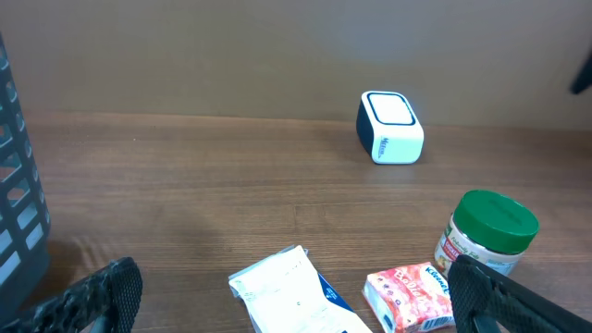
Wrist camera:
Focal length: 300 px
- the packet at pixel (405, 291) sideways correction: 96mm to the right
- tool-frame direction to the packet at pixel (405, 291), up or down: down
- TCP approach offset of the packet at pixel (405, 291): 116mm
